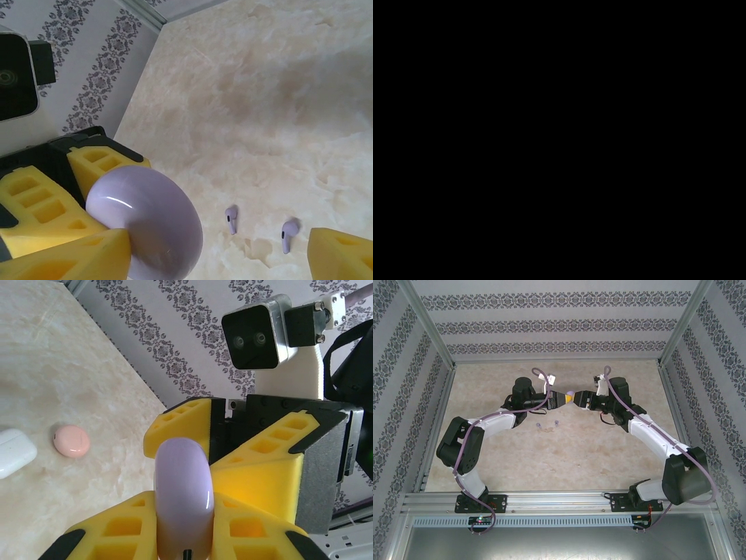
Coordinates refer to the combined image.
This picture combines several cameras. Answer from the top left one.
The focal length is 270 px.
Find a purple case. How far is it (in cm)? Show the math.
Pixel: (147, 226)
Endpoints: (115, 169), (184, 277)
Size in the image = sqrt((184 - 115)**2 + (277 - 169)**2) = 128 px
Actual size ~ 4.6 cm
Depth = focal length * actual size / size in the image = 270 * 4.6 / 128 = 9.7 cm
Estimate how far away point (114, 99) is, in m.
0.761
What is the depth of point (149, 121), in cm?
60.4
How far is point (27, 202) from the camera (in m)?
0.106
